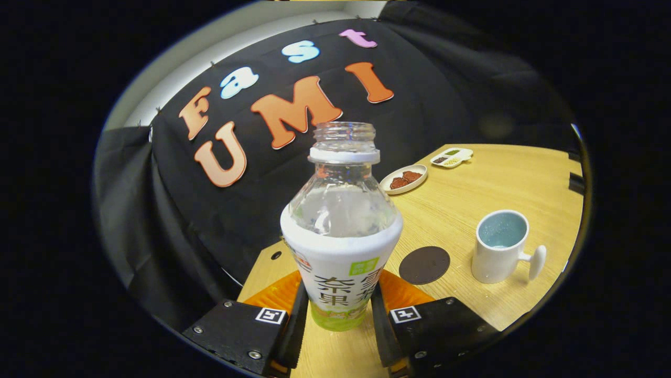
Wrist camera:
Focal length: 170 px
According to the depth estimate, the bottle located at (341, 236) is 2.7 inches from the camera.
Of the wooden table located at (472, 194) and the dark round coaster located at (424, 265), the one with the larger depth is the wooden table.
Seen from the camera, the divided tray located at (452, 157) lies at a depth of 24.6 inches.
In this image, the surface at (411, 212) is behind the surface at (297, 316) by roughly 15.6 inches.
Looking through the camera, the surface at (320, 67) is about 24.8 inches away.
